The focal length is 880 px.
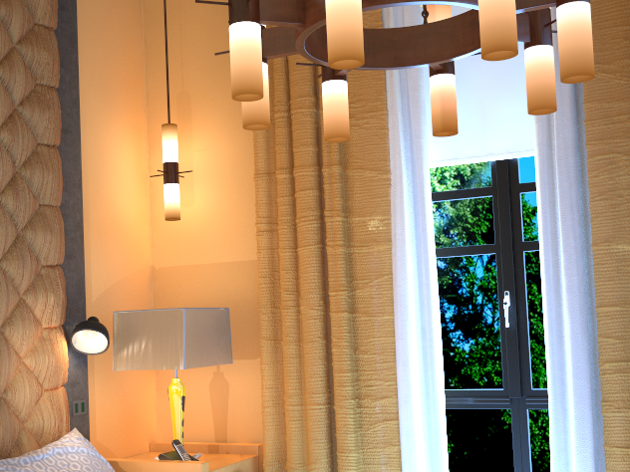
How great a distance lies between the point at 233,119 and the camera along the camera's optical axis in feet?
16.3

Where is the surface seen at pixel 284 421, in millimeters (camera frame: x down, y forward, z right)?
(970, 4572, -159)

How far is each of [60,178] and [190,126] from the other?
1.04 meters

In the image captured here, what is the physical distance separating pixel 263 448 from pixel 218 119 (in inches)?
72.7

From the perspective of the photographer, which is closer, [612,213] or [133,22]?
[612,213]

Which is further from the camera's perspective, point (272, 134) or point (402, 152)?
point (272, 134)

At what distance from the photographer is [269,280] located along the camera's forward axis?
4621mm

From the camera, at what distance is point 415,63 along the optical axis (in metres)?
2.90

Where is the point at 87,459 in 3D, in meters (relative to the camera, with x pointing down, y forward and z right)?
(1.01, 3.89, -1.02)

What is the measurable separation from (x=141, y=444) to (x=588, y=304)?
250 cm

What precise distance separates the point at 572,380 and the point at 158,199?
2.50 m

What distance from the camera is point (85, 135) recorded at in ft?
15.2

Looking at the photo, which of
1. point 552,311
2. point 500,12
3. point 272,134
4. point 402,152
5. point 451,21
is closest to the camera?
point 500,12

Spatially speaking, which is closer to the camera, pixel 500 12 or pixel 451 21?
pixel 500 12

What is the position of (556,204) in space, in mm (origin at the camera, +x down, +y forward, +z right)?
(-144, 4194, 1122)

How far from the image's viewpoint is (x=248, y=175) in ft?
16.1

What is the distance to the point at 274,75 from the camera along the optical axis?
4.66m

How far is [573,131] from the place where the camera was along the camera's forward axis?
414 cm

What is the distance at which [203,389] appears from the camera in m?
4.93

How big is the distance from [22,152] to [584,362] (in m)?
2.73

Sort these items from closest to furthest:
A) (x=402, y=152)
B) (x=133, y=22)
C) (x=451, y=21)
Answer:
1. (x=451, y=21)
2. (x=402, y=152)
3. (x=133, y=22)

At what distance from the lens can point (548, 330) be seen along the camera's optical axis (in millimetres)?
4151

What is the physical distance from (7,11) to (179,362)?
1816mm
